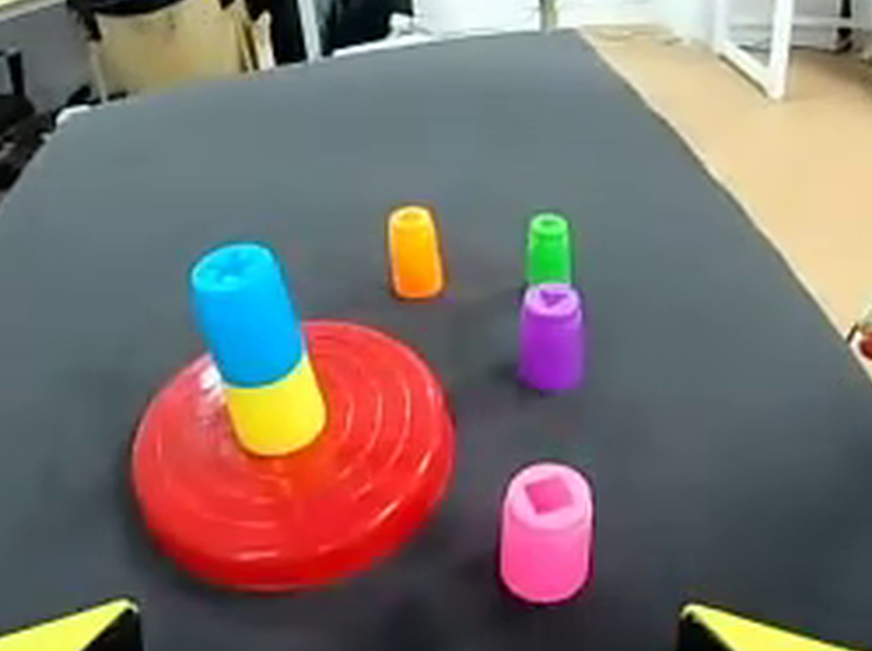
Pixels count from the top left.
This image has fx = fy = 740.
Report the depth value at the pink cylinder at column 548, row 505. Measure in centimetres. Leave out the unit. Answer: 30.1
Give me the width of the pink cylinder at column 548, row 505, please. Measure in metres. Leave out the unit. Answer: 0.036
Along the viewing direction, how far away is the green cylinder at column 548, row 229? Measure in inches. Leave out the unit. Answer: 17.3
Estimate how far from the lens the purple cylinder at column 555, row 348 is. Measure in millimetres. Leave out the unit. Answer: 393
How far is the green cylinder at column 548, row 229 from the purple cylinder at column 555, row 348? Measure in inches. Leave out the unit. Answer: 3.4
